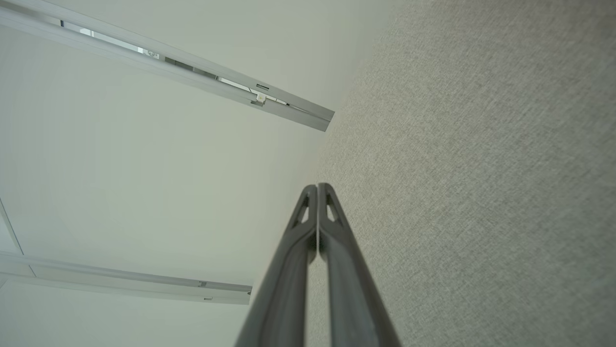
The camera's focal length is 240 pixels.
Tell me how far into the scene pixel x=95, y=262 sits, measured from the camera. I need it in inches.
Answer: About 41.0 in.
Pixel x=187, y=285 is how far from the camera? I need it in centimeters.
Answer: About 115.9 cm from the camera.
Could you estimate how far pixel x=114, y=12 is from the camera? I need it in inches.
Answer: That's 21.4 in.
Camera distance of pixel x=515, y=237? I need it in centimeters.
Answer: 12.8 cm.
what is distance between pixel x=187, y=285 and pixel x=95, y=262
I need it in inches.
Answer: approx 16.2 in
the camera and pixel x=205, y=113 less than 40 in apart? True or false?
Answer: true
